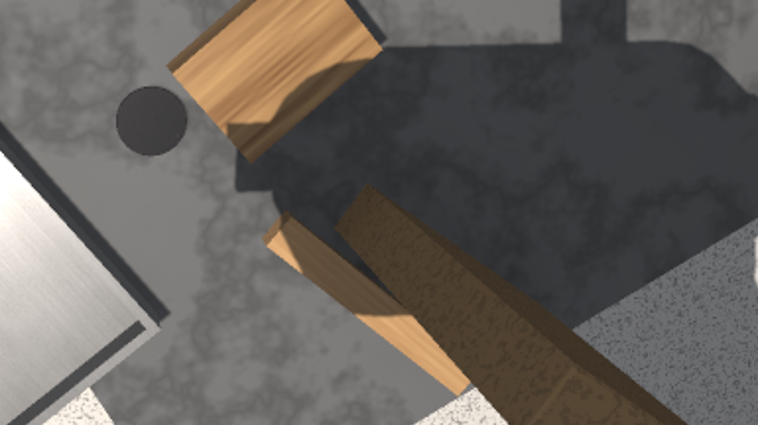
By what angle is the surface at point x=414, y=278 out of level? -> 90 degrees.
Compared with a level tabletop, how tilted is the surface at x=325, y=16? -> 0 degrees.
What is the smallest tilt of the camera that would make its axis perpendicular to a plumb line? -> 66 degrees.
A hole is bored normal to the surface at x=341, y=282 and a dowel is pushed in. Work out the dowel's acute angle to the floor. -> 90 degrees.
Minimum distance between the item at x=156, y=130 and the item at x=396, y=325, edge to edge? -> 4.5 cm.
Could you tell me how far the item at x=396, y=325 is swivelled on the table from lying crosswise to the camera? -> 43 degrees.
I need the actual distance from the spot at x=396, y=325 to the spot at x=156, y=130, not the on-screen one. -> 11.2 cm.
